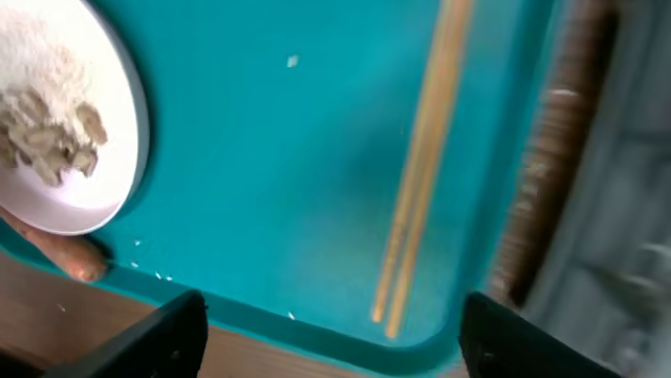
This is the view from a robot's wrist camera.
Operator: left/right distance from the fingertips to the chopsticks seen at [397, 307]
Answer in centimetres. Number only. Count right as positive.
Robot: +4.2
Operator: How far is the chopsticks seen at [397, 307] beyond where the jaws currently end, along the gripper axis? Answer in centimetres. Number only.
Robot: 9.6
